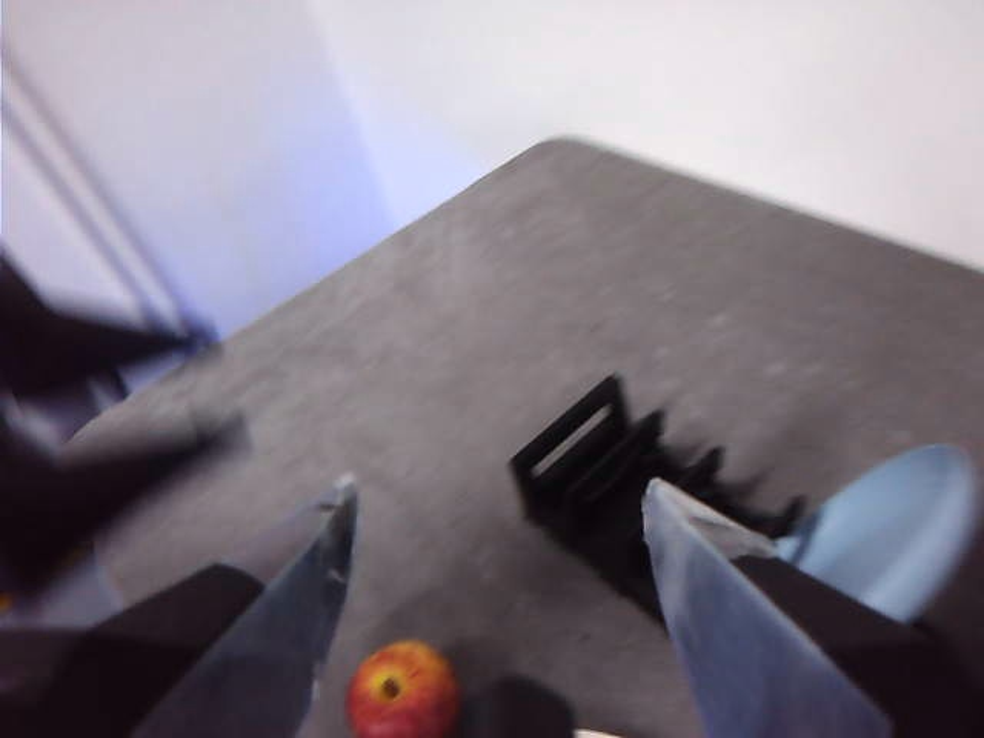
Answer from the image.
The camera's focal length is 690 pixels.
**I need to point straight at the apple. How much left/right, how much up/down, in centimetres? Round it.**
6 to the left / 27 down

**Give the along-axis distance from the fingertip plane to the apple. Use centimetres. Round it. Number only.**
21

